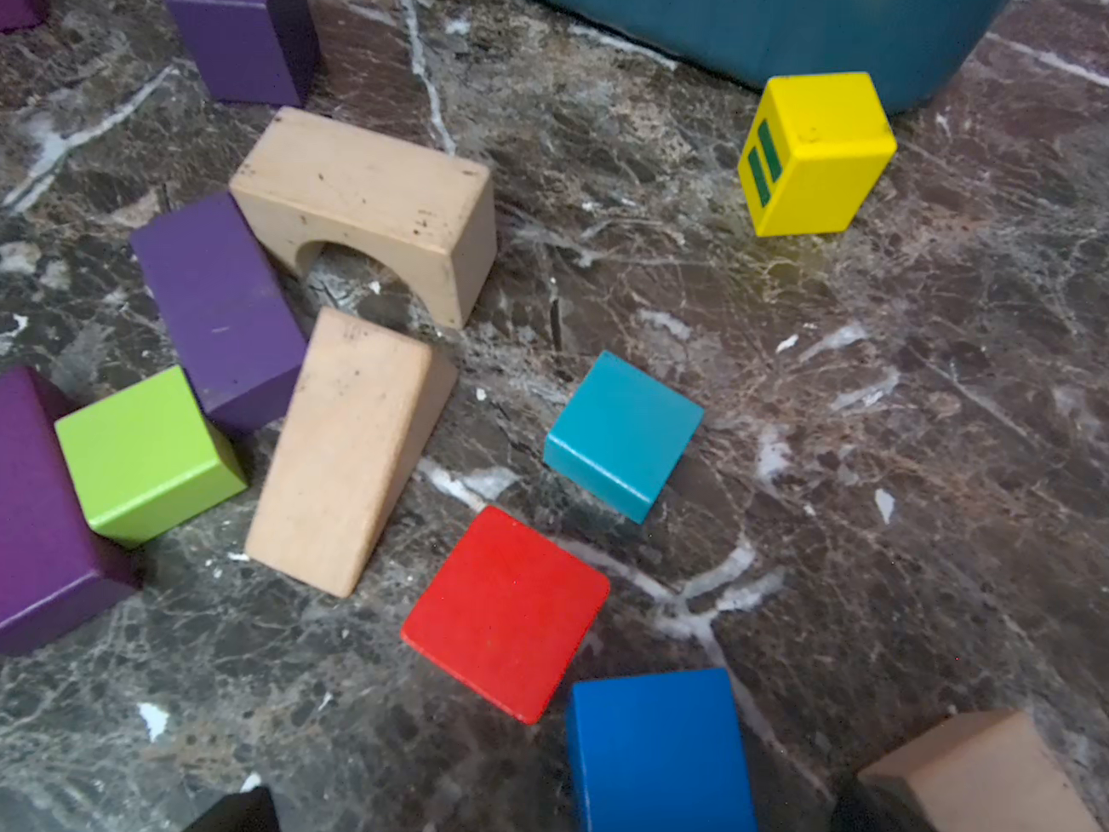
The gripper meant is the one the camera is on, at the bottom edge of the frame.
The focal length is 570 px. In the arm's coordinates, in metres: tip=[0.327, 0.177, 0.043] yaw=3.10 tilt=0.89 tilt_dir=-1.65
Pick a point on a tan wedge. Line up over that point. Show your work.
Tan wedge: pixel (999, 812)
Where the gripper would land: (541, 814)
Gap right in the picture ~ 0.086 m
Gap up in the picture ~ 0.003 m
Picture right, in the arm's axes = (cos(yaw), sin(yaw)) = (cos(3.10), sin(3.10)) = (-0.999, 0.042)
Picture up, in the arm's axes = (-sin(yaw), cos(yaw)) = (-0.042, -0.999)
Move = gap right * picture right + gap up * picture up = 0.086 * (-0.999, 0.042) + 0.003 * (-0.042, -0.999) = (-0.086, 0.001) m
Target = tip + move = (0.327, 0.177) + (-0.086, 0.001) = (0.241, 0.178) m
Distance to move = sqrt((-0.086)**2 + 0.001**2) = 0.086 m
Lined up to begin with (within 0.02 m)? 0.086 >= 0.02, so no
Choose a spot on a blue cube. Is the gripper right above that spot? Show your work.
Blue cube: pixel (659, 769)
Where the gripper would land: (541, 814)
Gap right in the picture ~ 0.020 m
Gap up in the picture ~ 0.009 m
Picture right, in the arm's axes = (cos(yaw), sin(yaw)) = (cos(3.10), sin(3.10)) = (-0.999, 0.042)
Picture up, in the arm's axes = (-sin(yaw), cos(yaw)) = (-0.042, -0.999)
Move = gap right * picture right + gap up * picture up = 0.020 * (-0.999, 0.042) + 0.009 * (-0.042, -0.999) = (-0.020, -0.008) m
Target = tip + move = (0.327, 0.177) + (-0.020, -0.008) = (0.307, 0.169) m
Distance to move = sqrt((-0.020)**2 + (-0.008)**2) = 0.022 m
Lined up (within 0.02 m)? 0.022 >= 0.02, so no
